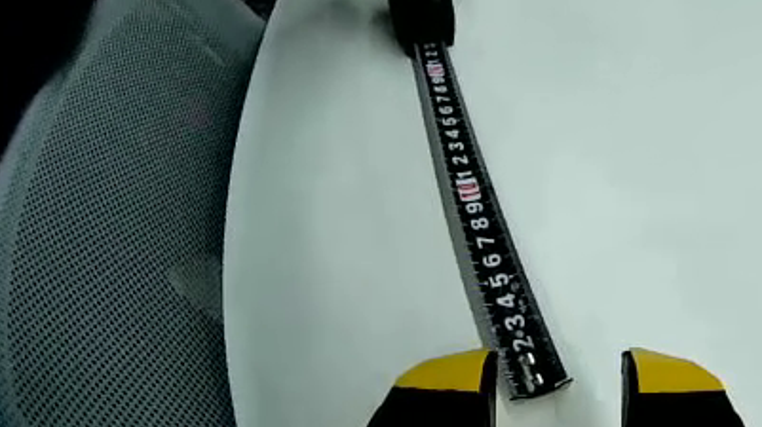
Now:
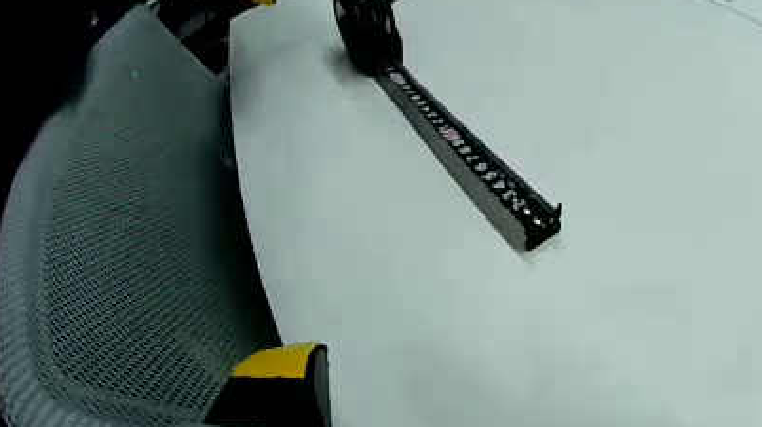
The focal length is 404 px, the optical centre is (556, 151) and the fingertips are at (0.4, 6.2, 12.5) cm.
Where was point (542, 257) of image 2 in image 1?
[533, 413]
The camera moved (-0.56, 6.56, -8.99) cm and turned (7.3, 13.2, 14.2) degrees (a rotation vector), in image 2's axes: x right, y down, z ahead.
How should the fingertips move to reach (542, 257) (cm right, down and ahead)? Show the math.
In image 1: (533, 413)
Lens distortion: too large to triangulate
Depth ~ 21.9 cm
Right of the camera ~ -0.8 cm
Down from the camera ~ 5.9 cm
From the fingertips = (right, down, depth) - fingertips = (-0.8, 5.9, 21.9) - (0.4, 6.2, 12.5) = (-1.2, -0.3, 9.4) cm
Is that point where the fingertips would close? no
